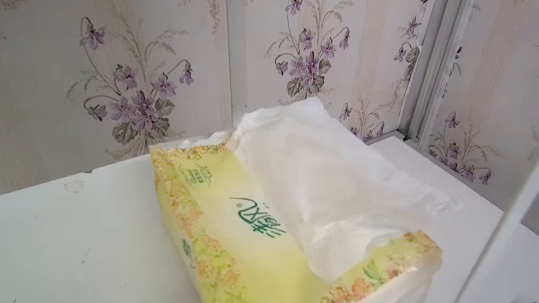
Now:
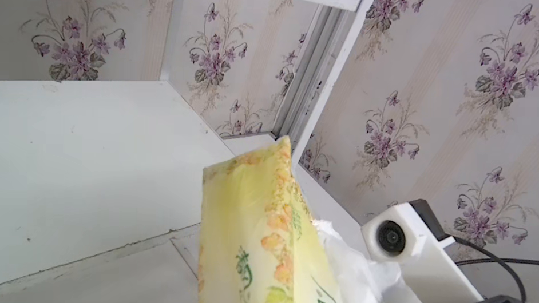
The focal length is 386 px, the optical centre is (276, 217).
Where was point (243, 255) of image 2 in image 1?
moved
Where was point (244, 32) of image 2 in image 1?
[343, 13]
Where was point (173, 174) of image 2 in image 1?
hidden
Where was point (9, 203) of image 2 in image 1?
out of view
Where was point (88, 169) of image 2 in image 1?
out of view
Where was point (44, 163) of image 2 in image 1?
out of view
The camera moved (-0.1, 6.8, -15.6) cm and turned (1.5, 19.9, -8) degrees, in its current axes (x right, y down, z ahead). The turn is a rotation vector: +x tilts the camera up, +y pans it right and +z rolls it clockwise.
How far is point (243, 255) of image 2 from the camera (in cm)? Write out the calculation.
Match in image 1: it moved, so can't triangulate
Estimated depth ≈ 11.6 cm
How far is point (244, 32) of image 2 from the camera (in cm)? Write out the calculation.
Match in image 1: (343, 13)
Lens distortion: small, but non-square pixels can throw off triangulation
Estimated depth ≈ 65.2 cm
